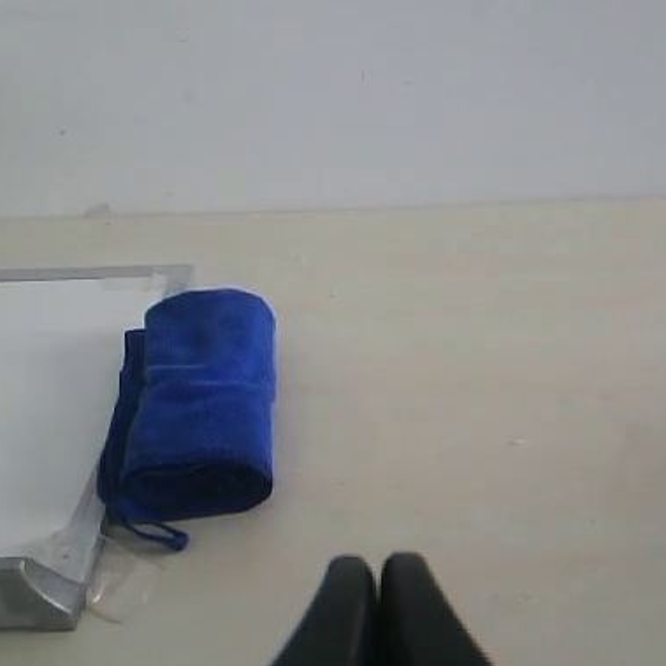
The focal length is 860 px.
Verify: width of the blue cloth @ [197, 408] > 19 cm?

no

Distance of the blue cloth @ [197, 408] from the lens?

about 15.6 in

